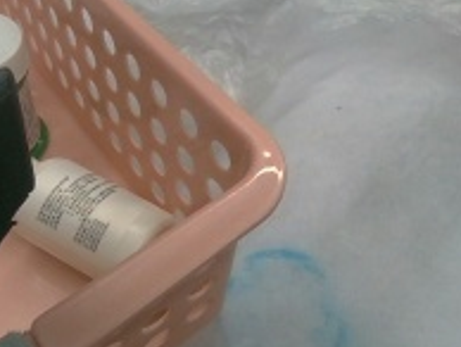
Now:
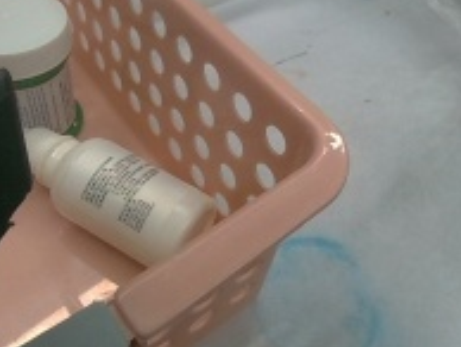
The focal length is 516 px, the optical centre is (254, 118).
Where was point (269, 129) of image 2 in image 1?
[214, 144]
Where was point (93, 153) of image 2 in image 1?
[49, 173]
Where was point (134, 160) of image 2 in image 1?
[91, 179]
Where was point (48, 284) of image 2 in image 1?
[8, 307]
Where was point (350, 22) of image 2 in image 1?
[322, 29]
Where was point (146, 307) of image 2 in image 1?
[62, 336]
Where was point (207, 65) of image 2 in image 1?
[154, 81]
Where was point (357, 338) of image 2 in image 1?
out of view
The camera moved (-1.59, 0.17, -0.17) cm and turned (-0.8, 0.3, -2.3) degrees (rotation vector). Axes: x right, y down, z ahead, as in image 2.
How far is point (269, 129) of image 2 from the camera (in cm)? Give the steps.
Match in image 1: (214, 144)
Lens distortion: small
Without the rotation = (214, 144) rotated by (0.8, -0.3, 2.3) degrees = (210, 135)
Parallax in x = 210 - 269 = -59 px
Pixels from centre = 210 - 254 = -44 px
Depth = (focal length × move right - pixels from centre × move ahead) / parallax = (516 × (-1.59) - (-44) × (-0.17)) / (-59) = (-820.44 - 7.48) / (-59) = -827.92 / (-59) = 14.0 cm
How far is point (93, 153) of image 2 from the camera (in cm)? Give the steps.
Match in image 1: (49, 173)
Lens distortion: small
Without the rotation = (49, 173) rotated by (0.8, -0.3, 2.3) degrees = (44, 158)
Parallax in x = 44 - 93 = -49 px
Pixels from centre = 44 - 254 = -210 px
Depth = (focal length × move right - pixels from centre × move ahead) / parallax = (516 × (-1.59) - (-210) × (-0.17)) / (-49) = (-820.44 - 35.7) / (-49) = -856.14 / (-49) = 17.5 cm
